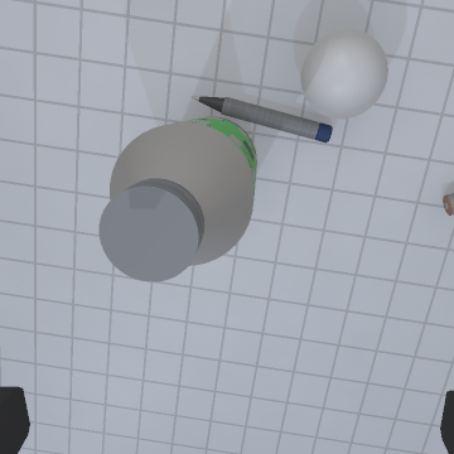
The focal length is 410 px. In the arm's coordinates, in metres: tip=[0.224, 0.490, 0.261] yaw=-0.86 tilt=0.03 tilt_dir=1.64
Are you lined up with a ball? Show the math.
Ball: at (344, 73)
Where the gripper would land: (252, 200)
Error right in the picture ≈ 0.049 m
Error up in the picture ≈ 0.080 m
Picture right, in the arm's axes = (cos(yaw), sin(yaw)) = (cos(-0.86), sin(-0.86)) = (0.652, -0.758)
Picture up, in the arm's axes = (-sin(yaw), cos(yaw)) = (0.758, 0.652)
Move = error right × picture right + error up × picture up = 0.049 × (0.652, -0.758) + 0.080 × (0.758, 0.652) = (0.093, 0.015) m
New position = tip + move = (0.224, 0.490) + (0.093, 0.015) = (0.317, 0.505) m
Length of the move = √(0.093² + 0.015²) = 0.094 m
Lined up (within 0.02 m)? 0.094 ≥ 0.02, so no
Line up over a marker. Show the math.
Marker: at (269, 117)
Where the gripper would land: (252, 200)
Error right in the picture ≈ 0.011 m
Error up in the picture ≈ 0.057 m
Picture right, in the arm's axes = (cos(yaw), sin(yaw)) = (cos(-0.86), sin(-0.86)) = (0.652, -0.758)
Picture up, in the arm's axes = (-sin(yaw), cos(yaw)) = (0.758, 0.652)
Move = error right × picture right + error up × picture up = 0.011 × (0.652, -0.758) + 0.057 × (0.758, 0.652) = (0.050, 0.029) m
New position = tip + move = (0.224, 0.490) + (0.050, 0.029) = (0.274, 0.519) m
Length of the move = √(0.050² + 0.029²) = 0.058 m
Lined up before moving (within 0.02 m)? 0.058 ≥ 0.02, so no
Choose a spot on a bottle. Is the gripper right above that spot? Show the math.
Bottle: at (167, 212)
Where the gripper would land: (252, 200)
Error right in the picture ≈ -0.022 m
Error up in the picture ≈ 0.035 m (as if seen from straight overhead; perspective puts the point's pixel below the landing spot)
Picture right, in the arm's axes = (cos(yaw), sin(yaw)) = (cos(-0.86), sin(-0.86)) = (0.652, -0.758)
Picture up, in the arm's axes = (-sin(yaw), cos(yaw)) = (0.758, 0.652)
Move = error right × picture right + error up × picture up = -0.022 × (0.652, -0.758) + 0.035 × (0.758, 0.652) = (0.012, 0.039) m
New position = tip + move = (0.224, 0.490) + (0.012, 0.039) = (0.236, 0.529) m
Length of the move = √(0.012² + 0.039²) = 0.041 m
Lined up (within 0.02 m)? 0.041 ≥ 0.02, so no
